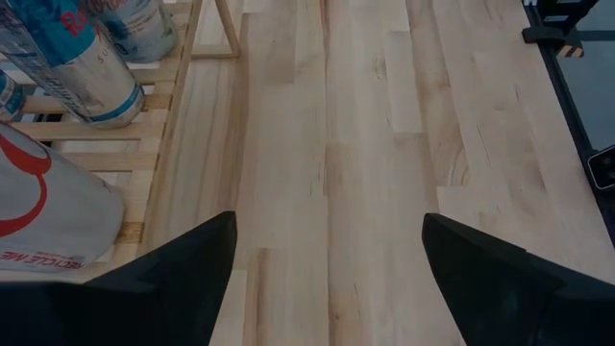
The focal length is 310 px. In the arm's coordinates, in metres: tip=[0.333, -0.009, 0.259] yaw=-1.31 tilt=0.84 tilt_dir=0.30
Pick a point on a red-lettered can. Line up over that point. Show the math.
Red-lettered can: at (61, 206)
Spot straight below the gripper: (328, 305)
Error right in the image ≈ -0.134 m
Error up in the image ≈ 0.023 m
Image right, in the arm's axes = (cos(yaw), sin(yaw)) = (cos(-1.31), sin(-1.31)) = (0.258, -0.966)
Image up, in the arm's axes = (-sin(yaw), cos(yaw)) = (0.966, 0.258)
Move = error right · image right + error up · image up = -0.134 · (0.258, -0.966) + 0.023 · (0.966, 0.258) = (-0.012, 0.135) m
Goal = tip + move = (0.333, -0.009) + (-0.012, 0.135) = (0.321, 0.126) m
Length of the move = √((-0.012)² + 0.135²) = 0.136 m
Lined up already (within 0.02 m)? 0.136 ≥ 0.02, so no
